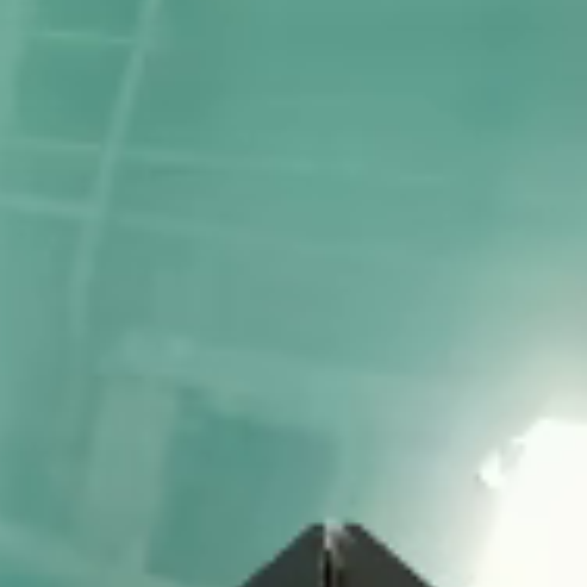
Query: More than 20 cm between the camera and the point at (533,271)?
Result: Yes.
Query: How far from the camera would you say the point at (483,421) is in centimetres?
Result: 41.1 cm.
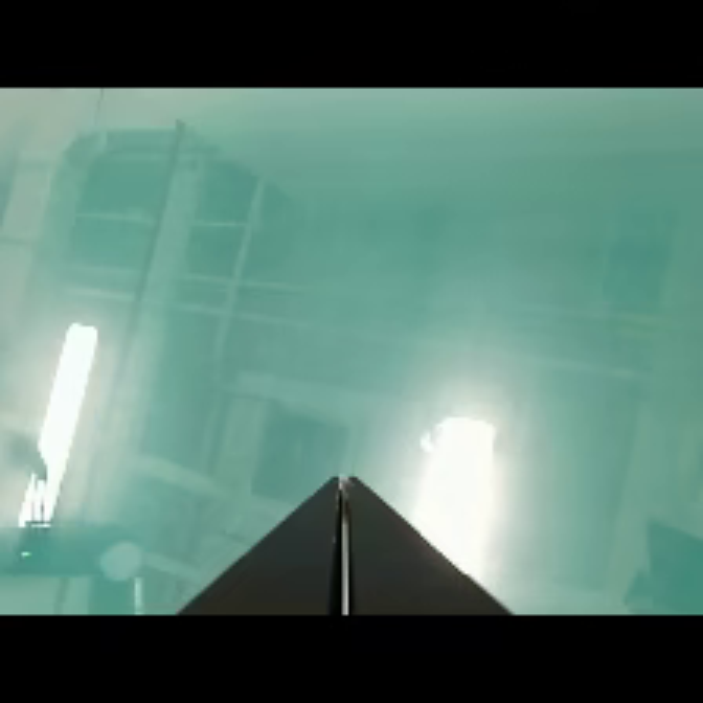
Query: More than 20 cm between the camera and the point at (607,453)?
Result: Yes.
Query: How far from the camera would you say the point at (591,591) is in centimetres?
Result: 35.4 cm.
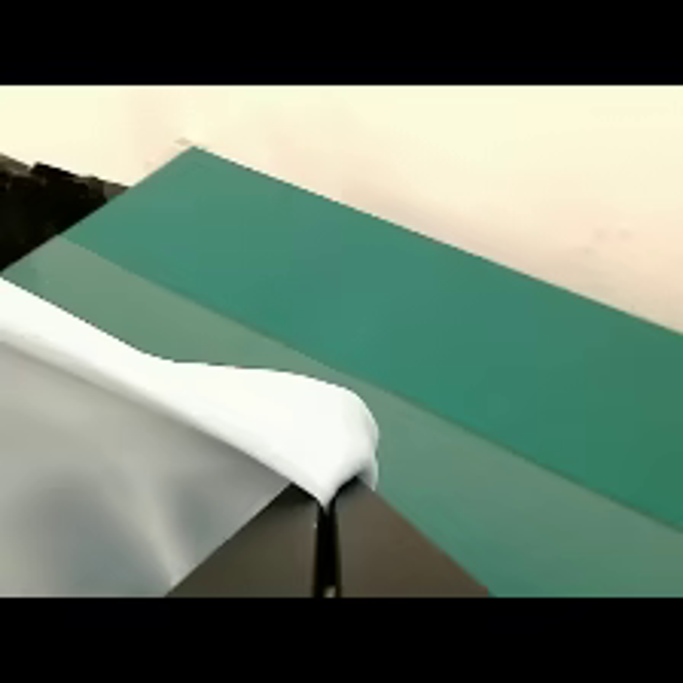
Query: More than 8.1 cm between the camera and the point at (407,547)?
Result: Yes.
